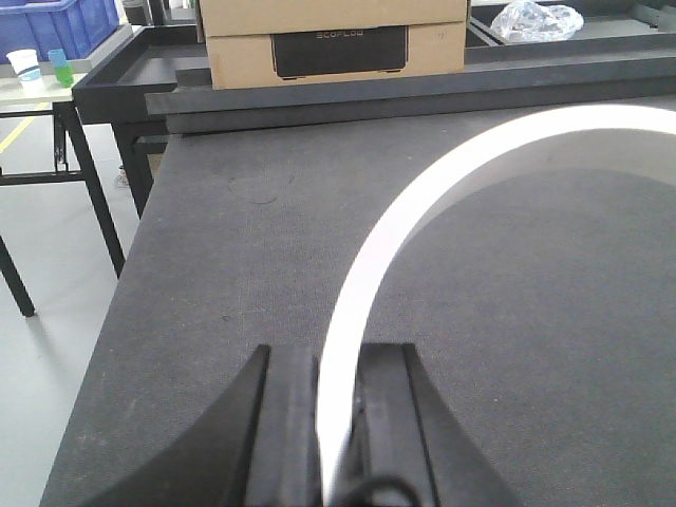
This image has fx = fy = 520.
Question: Along its longest axis, how long is the cardboard box near (418, 50)?
Answer: 449 mm

Question: Which one is more distant from the lens: the white curved PVC pipe near (550, 139) or the cardboard box near (418, 50)?
Answer: the cardboard box

